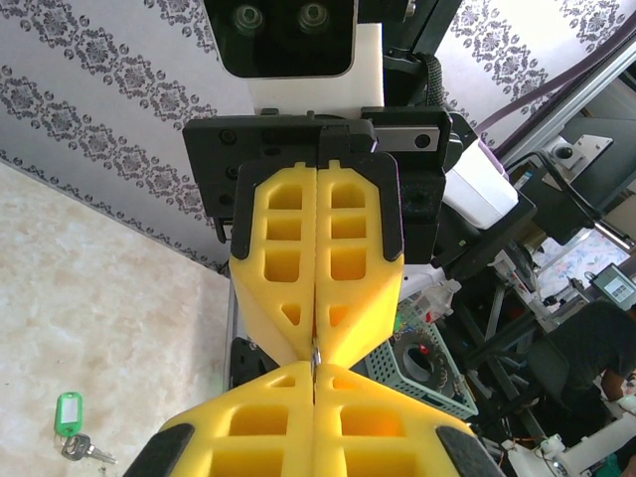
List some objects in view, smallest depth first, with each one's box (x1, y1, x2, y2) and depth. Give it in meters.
- silver key: [62, 433, 117, 464], 0.385 m
- green key tag: [55, 392, 82, 437], 0.401 m
- black tape roll: [392, 331, 453, 397], 0.897 m
- black office chair: [482, 335, 569, 427], 2.612 m

